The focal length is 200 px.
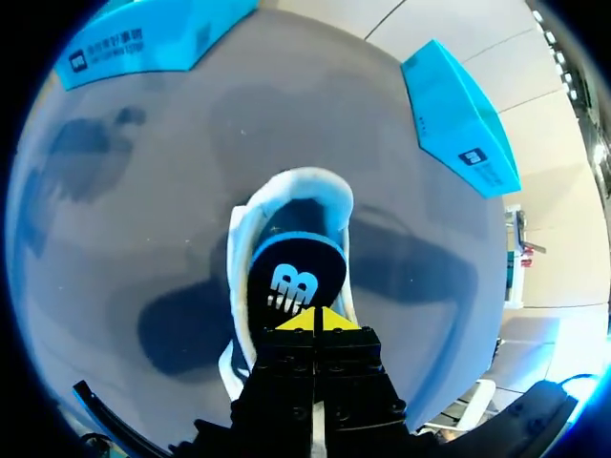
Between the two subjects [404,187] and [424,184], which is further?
[424,184]

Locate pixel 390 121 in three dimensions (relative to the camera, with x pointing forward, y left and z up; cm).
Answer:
(29.7, -12.7, 19.9)

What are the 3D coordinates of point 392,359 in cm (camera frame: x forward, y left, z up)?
(24.7, -11.2, -18.8)

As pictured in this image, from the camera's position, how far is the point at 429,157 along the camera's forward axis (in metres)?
0.33

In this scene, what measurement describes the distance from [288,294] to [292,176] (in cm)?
6.5

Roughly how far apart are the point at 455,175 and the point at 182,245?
520 mm

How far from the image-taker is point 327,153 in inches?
9.25

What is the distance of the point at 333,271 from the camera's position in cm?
10.6

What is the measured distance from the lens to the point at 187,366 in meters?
0.14

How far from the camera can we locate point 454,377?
33.5cm

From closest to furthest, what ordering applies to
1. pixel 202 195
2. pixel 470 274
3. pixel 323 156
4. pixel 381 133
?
1. pixel 202 195
2. pixel 323 156
3. pixel 381 133
4. pixel 470 274

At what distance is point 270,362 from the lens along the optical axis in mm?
67

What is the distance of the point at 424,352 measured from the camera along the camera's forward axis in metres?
0.28

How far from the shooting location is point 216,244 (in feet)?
0.57

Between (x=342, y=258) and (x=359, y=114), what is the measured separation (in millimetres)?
263

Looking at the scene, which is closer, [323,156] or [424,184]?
[323,156]

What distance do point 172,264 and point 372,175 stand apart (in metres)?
0.26

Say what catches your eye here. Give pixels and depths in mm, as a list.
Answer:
- dark insole (291,277): 107 mm
